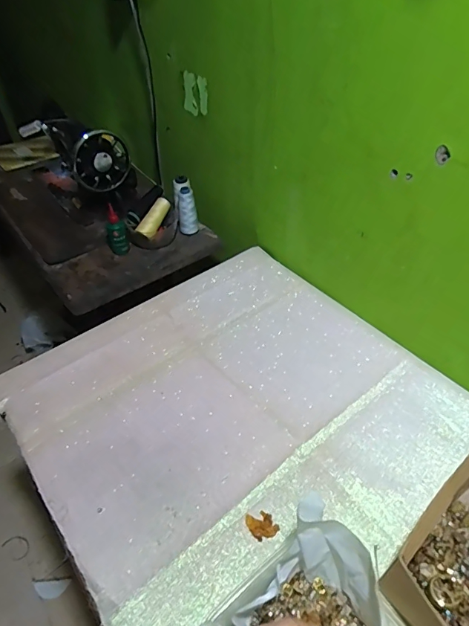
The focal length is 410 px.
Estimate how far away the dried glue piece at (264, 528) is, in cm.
54.1
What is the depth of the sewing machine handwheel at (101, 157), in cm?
95.5
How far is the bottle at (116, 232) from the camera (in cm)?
94.3
